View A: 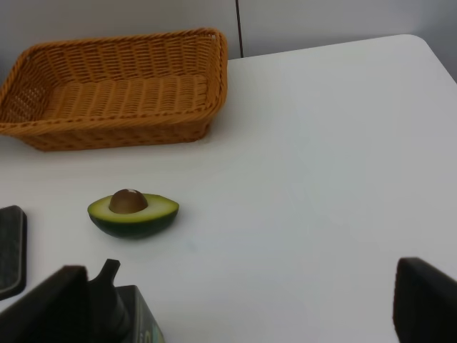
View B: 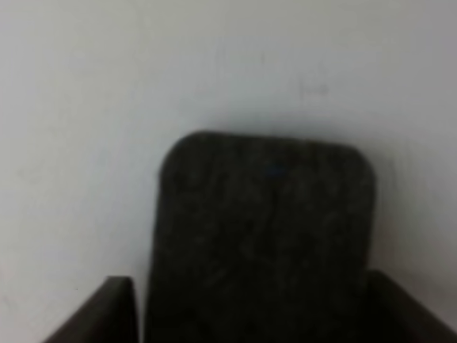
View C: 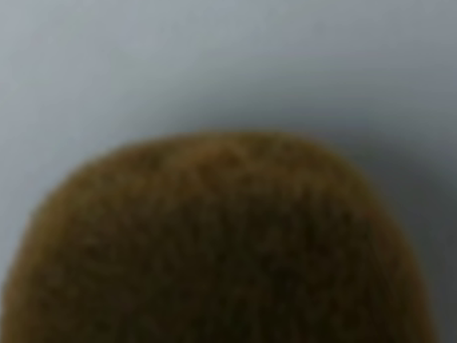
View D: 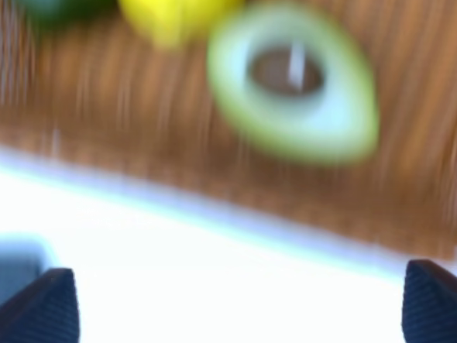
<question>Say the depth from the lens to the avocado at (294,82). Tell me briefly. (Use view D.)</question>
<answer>0.245 m from the camera.</answer>
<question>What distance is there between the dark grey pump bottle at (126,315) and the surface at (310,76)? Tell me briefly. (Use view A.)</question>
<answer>Best guess: 0.453 m.</answer>
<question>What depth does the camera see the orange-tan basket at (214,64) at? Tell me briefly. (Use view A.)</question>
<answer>About 0.579 m.</answer>
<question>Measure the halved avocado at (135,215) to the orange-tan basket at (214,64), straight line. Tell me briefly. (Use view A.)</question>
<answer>Roughly 0.252 m in a straight line.</answer>
